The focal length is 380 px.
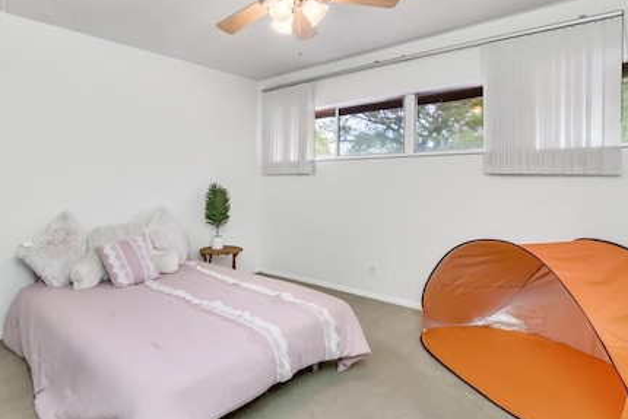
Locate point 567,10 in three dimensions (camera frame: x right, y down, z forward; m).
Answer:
(1.83, -1.48, 3.02)

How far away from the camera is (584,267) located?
2.52 m

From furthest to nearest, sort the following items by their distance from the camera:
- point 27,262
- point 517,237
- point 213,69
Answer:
point 213,69, point 517,237, point 27,262

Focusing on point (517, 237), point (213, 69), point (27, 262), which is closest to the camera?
point (27, 262)

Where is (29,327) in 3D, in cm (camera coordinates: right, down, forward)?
(-185, 77, 223)

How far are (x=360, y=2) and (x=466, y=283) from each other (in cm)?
231

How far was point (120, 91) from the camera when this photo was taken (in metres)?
3.29

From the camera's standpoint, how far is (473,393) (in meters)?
2.42

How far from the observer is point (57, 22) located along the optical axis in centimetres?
271

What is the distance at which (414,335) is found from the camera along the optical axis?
3183 mm

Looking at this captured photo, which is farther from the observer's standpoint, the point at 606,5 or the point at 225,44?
the point at 225,44

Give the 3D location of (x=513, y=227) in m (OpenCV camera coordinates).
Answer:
(1.55, 0.12, 3.35)

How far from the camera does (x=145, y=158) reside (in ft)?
11.7

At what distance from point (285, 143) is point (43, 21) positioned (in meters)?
2.73

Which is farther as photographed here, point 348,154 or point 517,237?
point 348,154

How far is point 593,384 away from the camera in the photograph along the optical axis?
256 cm

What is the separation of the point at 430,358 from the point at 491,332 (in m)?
0.72

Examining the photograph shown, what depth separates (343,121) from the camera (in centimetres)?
427

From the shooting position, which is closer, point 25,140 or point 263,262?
point 25,140

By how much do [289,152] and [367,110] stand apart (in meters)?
1.03

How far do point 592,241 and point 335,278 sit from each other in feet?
7.31

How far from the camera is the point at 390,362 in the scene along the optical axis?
8.98ft

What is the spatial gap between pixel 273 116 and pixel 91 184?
2.32m
